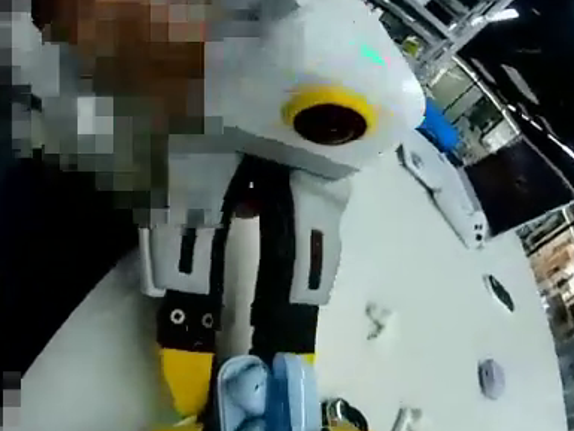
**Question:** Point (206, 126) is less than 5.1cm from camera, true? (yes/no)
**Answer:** No

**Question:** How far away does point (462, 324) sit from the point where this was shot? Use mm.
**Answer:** Roughly 331mm

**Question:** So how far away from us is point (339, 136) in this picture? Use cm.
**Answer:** Roughly 10cm

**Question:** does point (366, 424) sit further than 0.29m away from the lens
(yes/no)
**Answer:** No

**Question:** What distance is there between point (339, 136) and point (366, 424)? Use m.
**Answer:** Roughly 0.17m

